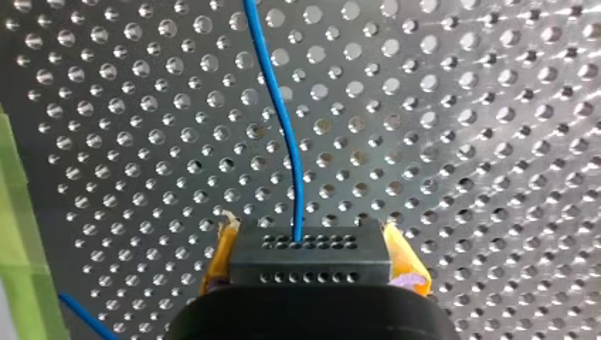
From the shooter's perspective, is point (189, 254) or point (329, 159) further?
point (189, 254)

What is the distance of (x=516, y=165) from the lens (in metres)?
0.25

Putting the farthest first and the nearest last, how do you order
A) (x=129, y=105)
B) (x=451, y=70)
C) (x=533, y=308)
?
1. (x=533, y=308)
2. (x=129, y=105)
3. (x=451, y=70)

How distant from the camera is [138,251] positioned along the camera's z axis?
11.33 inches

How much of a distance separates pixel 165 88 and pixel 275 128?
0.07m

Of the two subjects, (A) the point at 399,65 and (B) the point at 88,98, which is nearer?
(A) the point at 399,65

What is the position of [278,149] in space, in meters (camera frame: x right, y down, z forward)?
(-0.014, -0.019, 0.254)

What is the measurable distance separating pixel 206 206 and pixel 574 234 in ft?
0.74

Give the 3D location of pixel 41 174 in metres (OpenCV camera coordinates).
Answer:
(-0.166, -0.004, 0.273)

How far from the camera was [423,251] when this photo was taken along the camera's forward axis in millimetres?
269

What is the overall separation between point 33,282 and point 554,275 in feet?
1.15

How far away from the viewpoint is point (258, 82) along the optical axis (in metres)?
0.24

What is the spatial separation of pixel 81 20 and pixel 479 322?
0.997ft

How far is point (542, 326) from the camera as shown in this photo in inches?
11.03

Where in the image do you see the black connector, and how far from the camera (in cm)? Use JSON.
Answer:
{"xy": [309, 262], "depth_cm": 10.7}

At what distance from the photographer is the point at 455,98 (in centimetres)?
23.4

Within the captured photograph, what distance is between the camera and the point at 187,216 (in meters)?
0.28

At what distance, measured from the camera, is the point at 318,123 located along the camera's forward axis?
0.808 feet
